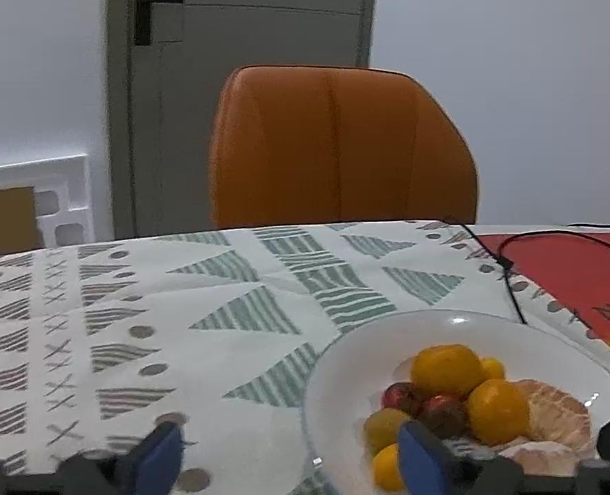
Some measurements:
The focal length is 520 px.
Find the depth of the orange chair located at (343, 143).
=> about 84.4 centimeters
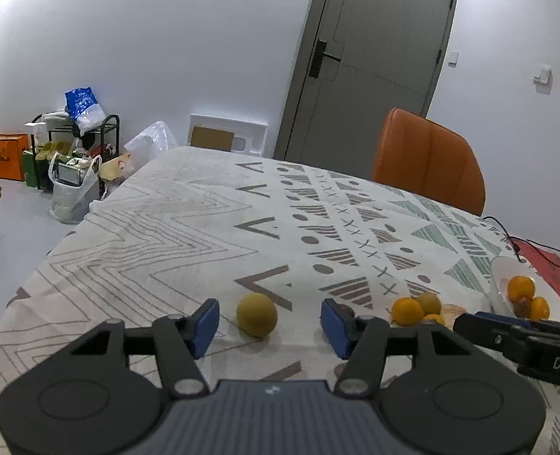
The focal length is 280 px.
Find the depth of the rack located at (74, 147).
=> about 132.7 centimeters
